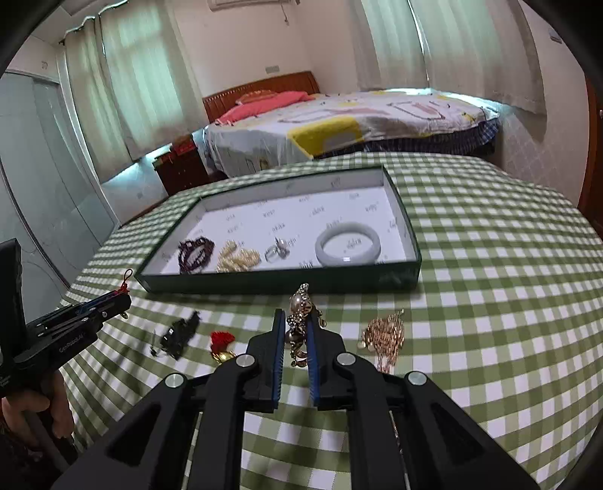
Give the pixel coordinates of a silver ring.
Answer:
(277, 251)

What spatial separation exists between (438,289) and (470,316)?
0.039 metres

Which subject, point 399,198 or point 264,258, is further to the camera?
point 264,258

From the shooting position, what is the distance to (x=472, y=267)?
175 millimetres

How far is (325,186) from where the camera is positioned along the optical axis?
1.124ft

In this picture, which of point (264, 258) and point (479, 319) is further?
point (264, 258)

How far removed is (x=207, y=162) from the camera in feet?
7.111

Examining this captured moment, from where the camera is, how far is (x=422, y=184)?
303mm

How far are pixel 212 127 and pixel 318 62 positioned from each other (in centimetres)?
147.6

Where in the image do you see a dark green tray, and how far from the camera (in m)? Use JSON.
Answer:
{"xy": [286, 279], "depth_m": 0.196}

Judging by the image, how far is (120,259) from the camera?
1.283 feet

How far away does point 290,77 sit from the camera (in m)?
2.090

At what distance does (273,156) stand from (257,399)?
67.0 cm

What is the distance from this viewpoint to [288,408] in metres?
0.134

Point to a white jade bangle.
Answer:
(349, 243)

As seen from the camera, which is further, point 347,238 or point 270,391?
point 347,238

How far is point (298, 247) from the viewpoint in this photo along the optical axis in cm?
26.1

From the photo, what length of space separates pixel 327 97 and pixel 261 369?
97.04 inches

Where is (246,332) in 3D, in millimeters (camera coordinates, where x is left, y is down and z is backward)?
(42, 64, -192)

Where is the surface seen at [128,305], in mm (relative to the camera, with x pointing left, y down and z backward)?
(169, 48, -188)
